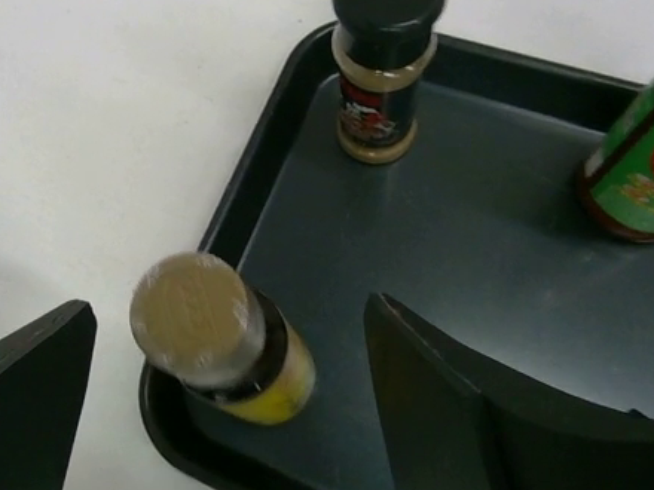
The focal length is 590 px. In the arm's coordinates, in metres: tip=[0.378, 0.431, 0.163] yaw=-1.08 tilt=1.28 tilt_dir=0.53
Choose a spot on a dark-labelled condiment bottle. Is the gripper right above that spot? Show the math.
Dark-labelled condiment bottle: pixel (213, 333)
Where the gripper would land: (228, 311)
Error right in the image ≈ -0.001 m
Error up in the image ≈ -0.010 m
Image right, in the arm's axes = (cos(yaw), sin(yaw)) = (cos(-1.08), sin(-1.08)) = (0.471, -0.882)
Image up, in the arm's axes = (-sin(yaw), cos(yaw)) = (0.882, 0.471)
Move = error right × image right + error up × image up = -0.001 × (0.471, -0.882) + (-0.010) × (0.882, 0.471) = (-0.009, -0.004) m
New position = tip + move = (0.378, 0.431) + (-0.009, -0.004) = (0.369, 0.427) m
Length of the move = √((-0.009)² + (-0.004)²) = 0.010 m
Lined up (within 0.02 m)? 0.010 < 0.02, so yes
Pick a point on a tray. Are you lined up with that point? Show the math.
Tray: pixel (471, 229)
Where the gripper would land: (228, 311)
Error right in the image ≈ 0.095 m
Error up in the image ≈ 0.072 m
Image right, in the arm's axes = (cos(yaw), sin(yaw)) = (cos(-1.08), sin(-1.08)) = (0.471, -0.882)
Image up, in the arm's axes = (-sin(yaw), cos(yaw)) = (0.882, 0.471)
Move = error right × image right + error up × image up = 0.095 × (0.471, -0.882) + 0.072 × (0.882, 0.471) = (0.108, -0.050) m
New position = tip + move = (0.378, 0.431) + (0.108, -0.050) = (0.486, 0.381) m
Length of the move = √(0.108² + (-0.050)²) = 0.119 m
Lined up (within 0.02 m)? 0.119 ≥ 0.02, so no
